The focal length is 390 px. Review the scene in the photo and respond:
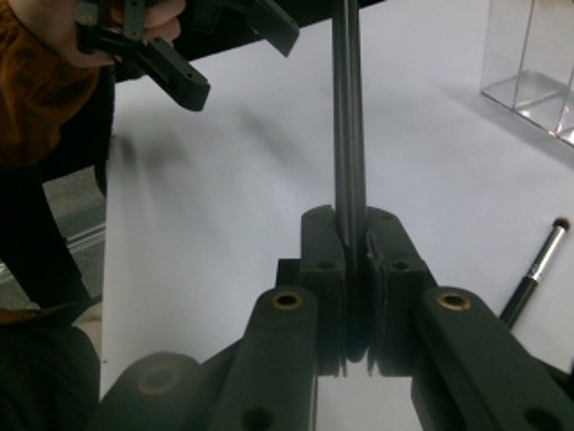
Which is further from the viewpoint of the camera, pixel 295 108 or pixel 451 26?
pixel 451 26

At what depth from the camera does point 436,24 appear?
43.9cm

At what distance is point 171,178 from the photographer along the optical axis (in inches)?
12.88

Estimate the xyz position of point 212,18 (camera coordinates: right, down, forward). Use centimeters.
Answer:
(-5.3, -14.0, 28.1)

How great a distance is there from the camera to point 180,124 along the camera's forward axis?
0.396 meters

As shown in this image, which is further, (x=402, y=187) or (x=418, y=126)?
(x=418, y=126)

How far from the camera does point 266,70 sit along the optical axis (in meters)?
0.444

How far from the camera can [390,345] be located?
0.251ft

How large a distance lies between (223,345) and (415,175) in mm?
166

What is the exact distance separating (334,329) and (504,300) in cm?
14.7

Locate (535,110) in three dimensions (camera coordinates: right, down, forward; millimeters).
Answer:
(177, -75, 266)

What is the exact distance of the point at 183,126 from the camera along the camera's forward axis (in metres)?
0.389

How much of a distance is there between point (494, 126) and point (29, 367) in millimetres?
388

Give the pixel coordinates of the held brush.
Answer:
[348, 108]

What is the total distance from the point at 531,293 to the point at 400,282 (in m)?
0.149

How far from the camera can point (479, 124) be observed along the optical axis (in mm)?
289

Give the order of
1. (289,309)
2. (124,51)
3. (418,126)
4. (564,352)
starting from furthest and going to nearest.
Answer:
1. (418,126)
2. (124,51)
3. (564,352)
4. (289,309)

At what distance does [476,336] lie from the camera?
0.059 metres
